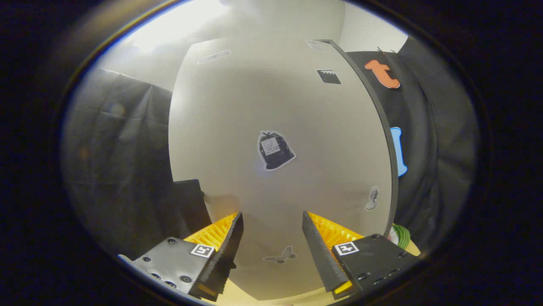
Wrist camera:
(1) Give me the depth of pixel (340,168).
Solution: Approx. 0.174 metres.
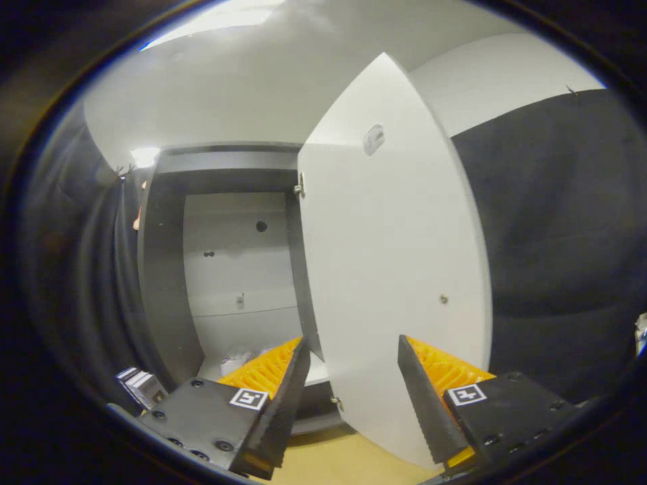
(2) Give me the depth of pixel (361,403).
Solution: Approx. 0.284 metres.
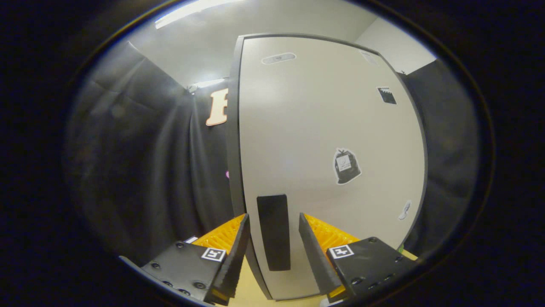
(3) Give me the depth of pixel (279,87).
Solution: Approx. 0.164 metres.
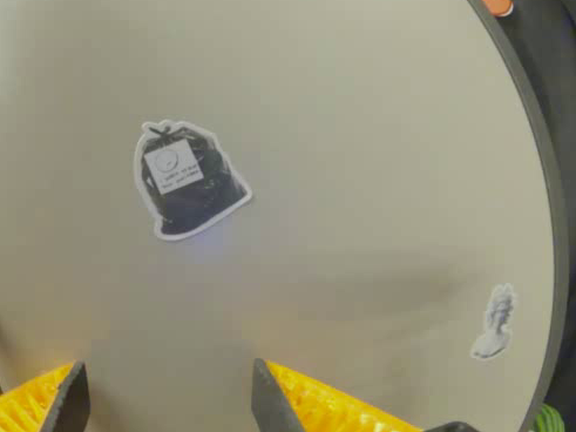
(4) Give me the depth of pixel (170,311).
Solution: Approx. 0.146 metres.
